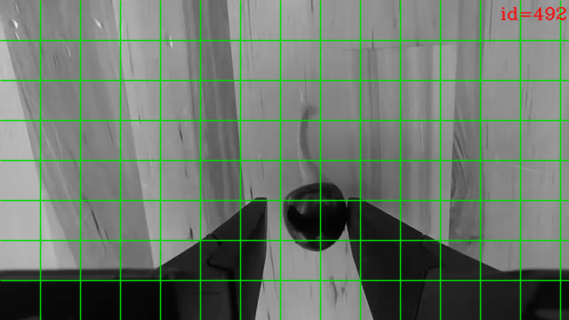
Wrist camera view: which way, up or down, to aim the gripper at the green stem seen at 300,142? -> up
